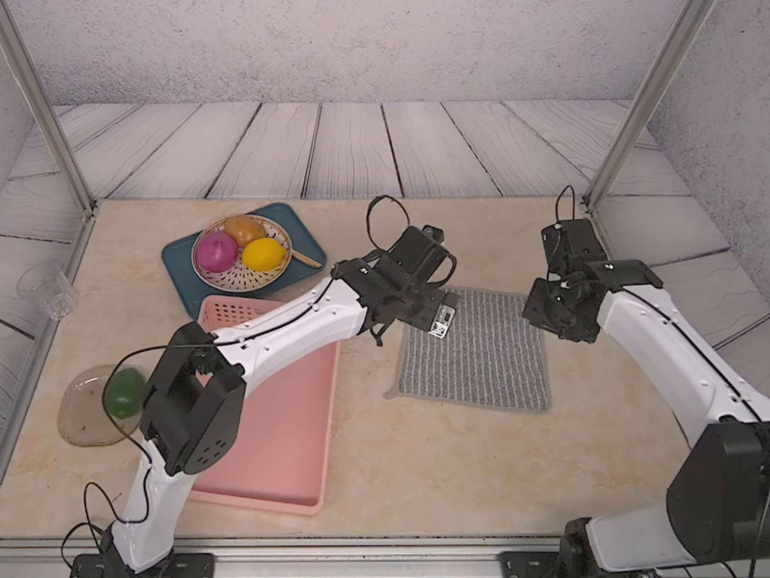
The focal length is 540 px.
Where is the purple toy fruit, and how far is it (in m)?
(215, 251), 1.057 m
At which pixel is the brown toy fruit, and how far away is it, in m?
(245, 229), 1.110 m
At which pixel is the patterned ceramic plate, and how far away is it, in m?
(241, 279), 1.083 m
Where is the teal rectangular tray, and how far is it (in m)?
(300, 239), 1.154 m
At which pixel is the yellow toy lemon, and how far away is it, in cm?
(266, 254), 108.0 cm
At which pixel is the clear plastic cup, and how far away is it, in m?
(47, 284), 1.048 m
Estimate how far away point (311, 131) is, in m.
1.135
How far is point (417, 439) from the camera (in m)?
0.884
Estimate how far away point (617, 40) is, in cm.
97.8
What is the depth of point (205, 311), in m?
0.962
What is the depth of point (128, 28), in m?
0.963
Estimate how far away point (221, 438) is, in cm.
52.5
